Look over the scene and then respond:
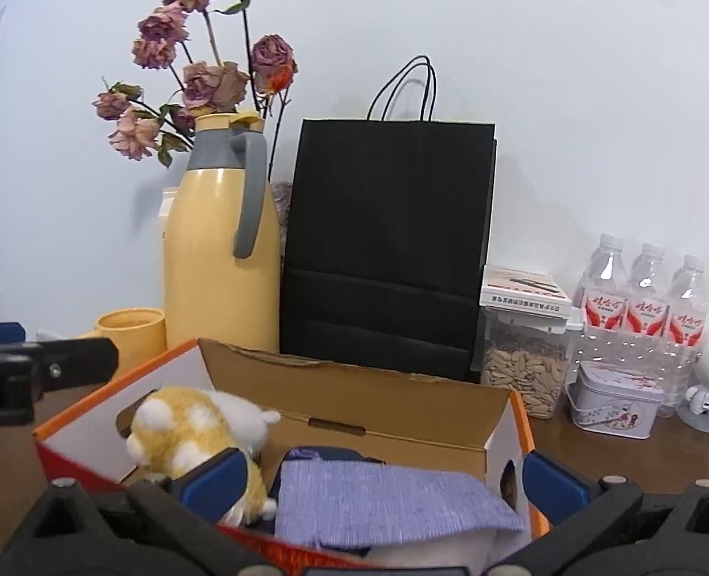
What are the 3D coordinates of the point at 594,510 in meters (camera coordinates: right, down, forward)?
(0.047, 0.042, 0.064)

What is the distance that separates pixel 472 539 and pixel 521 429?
0.372 feet

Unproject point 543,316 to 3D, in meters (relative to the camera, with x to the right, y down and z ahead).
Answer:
(0.195, 0.025, 0.408)

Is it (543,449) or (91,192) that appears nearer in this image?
(543,449)

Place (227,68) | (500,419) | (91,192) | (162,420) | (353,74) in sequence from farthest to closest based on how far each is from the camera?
1. (91,192)
2. (353,74)
3. (227,68)
4. (500,419)
5. (162,420)

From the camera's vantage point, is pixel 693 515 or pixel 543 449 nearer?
pixel 693 515

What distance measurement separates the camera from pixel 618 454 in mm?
368

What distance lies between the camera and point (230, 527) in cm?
17.5

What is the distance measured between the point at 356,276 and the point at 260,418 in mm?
265

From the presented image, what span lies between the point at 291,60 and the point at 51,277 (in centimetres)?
97.0

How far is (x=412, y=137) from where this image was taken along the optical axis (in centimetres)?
47.9

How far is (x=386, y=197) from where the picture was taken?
502mm

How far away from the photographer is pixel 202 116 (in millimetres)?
426

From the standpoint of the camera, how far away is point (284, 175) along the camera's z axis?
666mm

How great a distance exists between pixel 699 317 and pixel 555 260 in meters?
0.221

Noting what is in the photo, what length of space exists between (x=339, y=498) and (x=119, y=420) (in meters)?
0.203

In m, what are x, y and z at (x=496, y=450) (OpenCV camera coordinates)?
(0.123, 0.139, 0.334)

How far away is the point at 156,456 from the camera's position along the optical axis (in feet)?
0.720

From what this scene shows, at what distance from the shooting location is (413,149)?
18.93 inches

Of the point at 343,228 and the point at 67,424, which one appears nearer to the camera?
the point at 67,424

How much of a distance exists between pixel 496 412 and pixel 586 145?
392mm

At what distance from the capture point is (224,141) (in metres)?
0.425

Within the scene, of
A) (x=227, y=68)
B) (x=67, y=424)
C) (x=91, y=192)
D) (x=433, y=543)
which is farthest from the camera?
(x=91, y=192)
